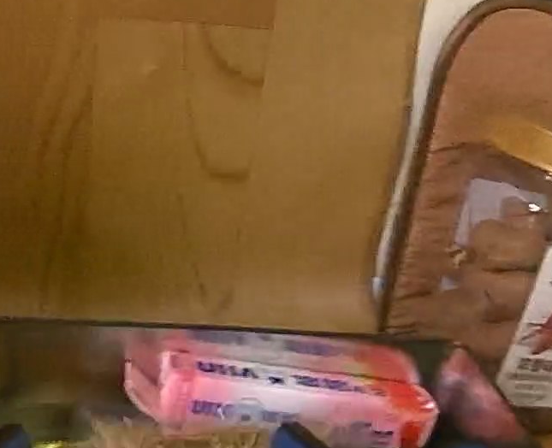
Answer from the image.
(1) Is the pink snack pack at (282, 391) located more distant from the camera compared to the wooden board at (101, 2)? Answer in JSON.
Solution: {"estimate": false}
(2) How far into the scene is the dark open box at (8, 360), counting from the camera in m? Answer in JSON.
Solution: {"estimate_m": 0.230}
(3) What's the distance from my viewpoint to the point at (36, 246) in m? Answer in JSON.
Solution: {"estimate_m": 0.322}
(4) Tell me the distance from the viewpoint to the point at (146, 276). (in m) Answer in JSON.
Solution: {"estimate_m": 0.354}
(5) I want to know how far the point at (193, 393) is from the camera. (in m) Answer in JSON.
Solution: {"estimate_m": 0.233}
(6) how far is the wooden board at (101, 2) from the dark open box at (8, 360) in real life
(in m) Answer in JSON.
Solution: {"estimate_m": 0.169}
